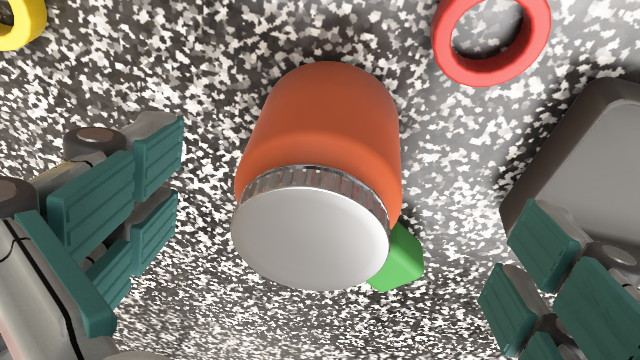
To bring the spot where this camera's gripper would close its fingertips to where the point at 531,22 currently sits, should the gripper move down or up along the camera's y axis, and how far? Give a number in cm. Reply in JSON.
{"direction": "up", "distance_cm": 9.2}

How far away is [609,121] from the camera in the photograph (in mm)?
248

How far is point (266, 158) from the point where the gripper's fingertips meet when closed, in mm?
59

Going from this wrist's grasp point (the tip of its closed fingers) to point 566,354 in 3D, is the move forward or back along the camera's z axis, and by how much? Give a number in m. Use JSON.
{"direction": "back", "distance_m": 0.034}

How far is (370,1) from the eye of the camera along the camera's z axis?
22.1 cm

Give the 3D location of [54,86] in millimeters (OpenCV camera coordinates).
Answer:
(-186, -66, 283)

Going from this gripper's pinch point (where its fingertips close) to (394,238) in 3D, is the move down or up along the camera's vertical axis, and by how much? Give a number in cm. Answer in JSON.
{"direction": "down", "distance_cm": 3.1}

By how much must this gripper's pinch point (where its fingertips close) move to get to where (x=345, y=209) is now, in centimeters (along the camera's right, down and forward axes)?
(0.3, 0.0, 2.5)

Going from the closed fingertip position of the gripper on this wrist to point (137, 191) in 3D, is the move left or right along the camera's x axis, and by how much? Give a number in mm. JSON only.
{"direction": "left", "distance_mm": 61}

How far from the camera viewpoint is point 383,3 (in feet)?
0.725

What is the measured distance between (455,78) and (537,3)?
51 millimetres

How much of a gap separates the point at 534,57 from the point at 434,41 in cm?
5.3

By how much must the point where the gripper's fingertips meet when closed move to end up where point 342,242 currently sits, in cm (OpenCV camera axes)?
(0.2, 1.6, 4.0)

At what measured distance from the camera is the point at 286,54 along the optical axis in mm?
247

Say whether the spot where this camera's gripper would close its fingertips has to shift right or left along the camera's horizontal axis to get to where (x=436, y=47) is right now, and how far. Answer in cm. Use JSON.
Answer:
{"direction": "right", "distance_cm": 5.4}

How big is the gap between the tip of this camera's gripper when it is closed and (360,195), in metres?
0.029

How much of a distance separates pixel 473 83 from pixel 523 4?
45 mm

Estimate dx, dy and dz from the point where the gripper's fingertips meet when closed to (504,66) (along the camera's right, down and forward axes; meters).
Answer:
(0.092, -0.075, 0.071)

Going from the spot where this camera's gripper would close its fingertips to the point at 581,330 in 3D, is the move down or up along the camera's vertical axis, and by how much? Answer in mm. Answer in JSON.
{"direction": "down", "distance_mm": 25}

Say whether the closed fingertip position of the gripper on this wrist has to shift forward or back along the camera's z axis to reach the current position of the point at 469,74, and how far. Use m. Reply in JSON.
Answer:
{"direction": "forward", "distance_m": 0.075}
